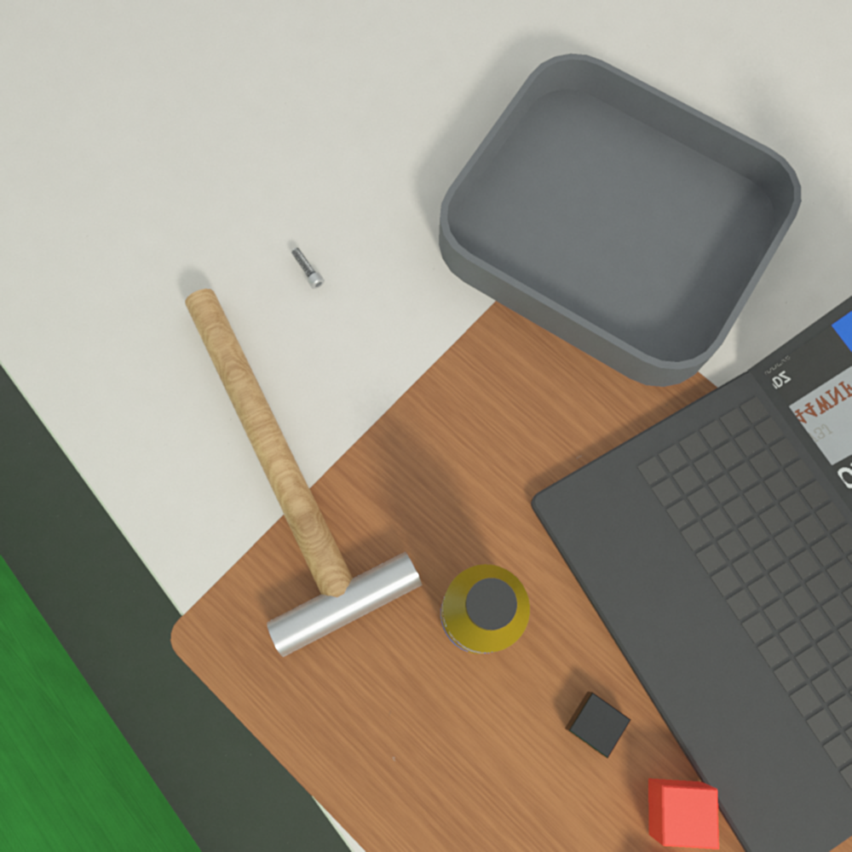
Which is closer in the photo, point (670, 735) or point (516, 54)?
point (670, 735)

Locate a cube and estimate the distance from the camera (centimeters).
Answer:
(683, 814), 54.4 centimeters

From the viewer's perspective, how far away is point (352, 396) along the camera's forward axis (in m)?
0.658

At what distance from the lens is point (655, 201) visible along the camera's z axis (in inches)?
27.66

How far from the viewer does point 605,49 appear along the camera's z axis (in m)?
0.747

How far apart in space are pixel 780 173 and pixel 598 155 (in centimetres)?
14.7

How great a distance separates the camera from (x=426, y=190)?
0.708 m

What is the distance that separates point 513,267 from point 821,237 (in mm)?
260

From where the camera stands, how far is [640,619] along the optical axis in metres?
0.601

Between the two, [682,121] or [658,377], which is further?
[682,121]

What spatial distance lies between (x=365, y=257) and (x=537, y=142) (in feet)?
0.591

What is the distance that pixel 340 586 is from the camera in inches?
23.32

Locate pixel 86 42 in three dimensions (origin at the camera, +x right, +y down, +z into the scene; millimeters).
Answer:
(-302, -342, 746)

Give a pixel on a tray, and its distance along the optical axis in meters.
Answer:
[618,218], 0.698 meters

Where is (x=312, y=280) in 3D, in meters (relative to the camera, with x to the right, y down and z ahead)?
(-0.091, -0.116, 0.672)

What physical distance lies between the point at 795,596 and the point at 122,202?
0.615 meters

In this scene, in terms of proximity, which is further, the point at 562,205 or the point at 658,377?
the point at 562,205

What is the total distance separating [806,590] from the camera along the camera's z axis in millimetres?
607

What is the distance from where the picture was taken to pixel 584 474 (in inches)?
24.77
